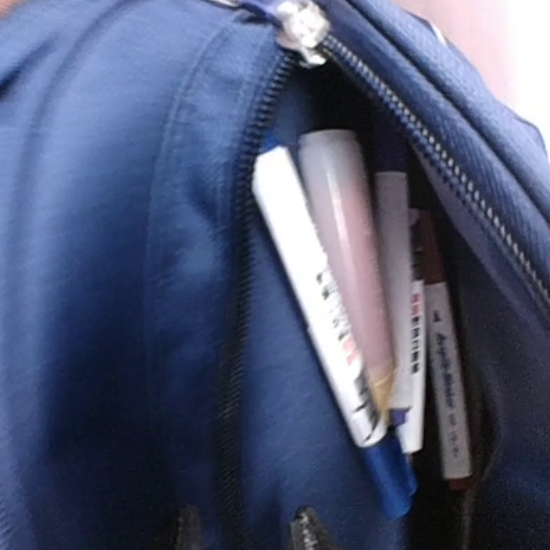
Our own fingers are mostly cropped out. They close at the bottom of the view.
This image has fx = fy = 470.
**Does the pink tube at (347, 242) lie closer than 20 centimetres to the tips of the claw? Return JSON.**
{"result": true}

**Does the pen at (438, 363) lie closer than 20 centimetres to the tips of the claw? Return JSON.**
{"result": true}

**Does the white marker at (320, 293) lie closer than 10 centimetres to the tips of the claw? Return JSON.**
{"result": true}

